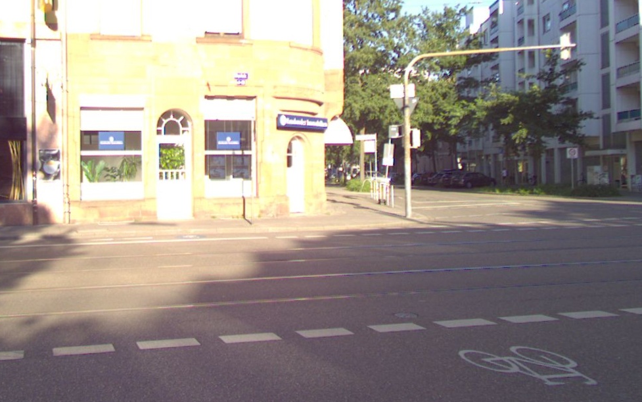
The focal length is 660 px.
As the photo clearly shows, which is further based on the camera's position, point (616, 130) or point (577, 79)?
point (577, 79)

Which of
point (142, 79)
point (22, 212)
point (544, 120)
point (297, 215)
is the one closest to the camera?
point (22, 212)

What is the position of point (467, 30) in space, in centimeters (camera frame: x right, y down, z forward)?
(1708, -1992, 8228)

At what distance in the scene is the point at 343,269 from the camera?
9.97m

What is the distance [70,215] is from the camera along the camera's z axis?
16875 millimetres

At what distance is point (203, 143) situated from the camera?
18455mm

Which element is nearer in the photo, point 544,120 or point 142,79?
point 142,79

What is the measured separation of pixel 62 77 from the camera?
16.6m

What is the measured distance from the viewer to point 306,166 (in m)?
21.1

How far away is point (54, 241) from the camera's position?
46.3ft

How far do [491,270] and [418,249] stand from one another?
258 cm

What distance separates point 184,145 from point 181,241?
5.26 meters

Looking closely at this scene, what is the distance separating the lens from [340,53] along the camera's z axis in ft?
82.3

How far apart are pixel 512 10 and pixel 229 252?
5924cm

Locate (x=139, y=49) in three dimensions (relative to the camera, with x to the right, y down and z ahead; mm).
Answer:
(-5023, -4092, 17511)

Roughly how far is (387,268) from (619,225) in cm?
1101

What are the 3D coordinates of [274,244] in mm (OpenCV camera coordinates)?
(-981, 861, 13545)

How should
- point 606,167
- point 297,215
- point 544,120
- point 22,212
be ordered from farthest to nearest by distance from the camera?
point 606,167, point 544,120, point 297,215, point 22,212

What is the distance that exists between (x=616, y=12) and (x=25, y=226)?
41.0 m

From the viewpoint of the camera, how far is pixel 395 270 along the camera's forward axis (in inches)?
392

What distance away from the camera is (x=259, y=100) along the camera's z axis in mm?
19102

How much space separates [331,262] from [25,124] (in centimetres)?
1009
